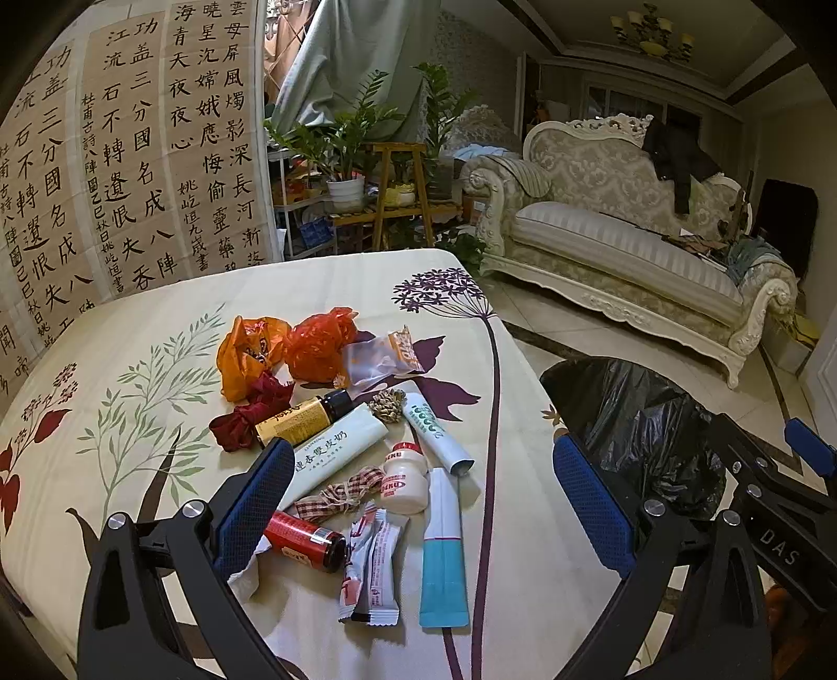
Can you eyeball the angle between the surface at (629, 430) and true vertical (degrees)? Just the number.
61
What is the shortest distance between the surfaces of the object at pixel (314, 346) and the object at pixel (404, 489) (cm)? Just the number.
8.7
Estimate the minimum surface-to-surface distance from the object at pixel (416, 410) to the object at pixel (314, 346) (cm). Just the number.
5.6
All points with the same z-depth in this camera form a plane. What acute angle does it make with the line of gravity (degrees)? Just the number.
37
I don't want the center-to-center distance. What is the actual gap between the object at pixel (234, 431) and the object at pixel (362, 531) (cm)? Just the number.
8.7
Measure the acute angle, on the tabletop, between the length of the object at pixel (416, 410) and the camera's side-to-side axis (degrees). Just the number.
64
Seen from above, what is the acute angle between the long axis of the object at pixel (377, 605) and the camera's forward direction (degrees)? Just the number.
10
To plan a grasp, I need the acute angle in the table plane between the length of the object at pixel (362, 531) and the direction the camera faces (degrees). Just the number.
8
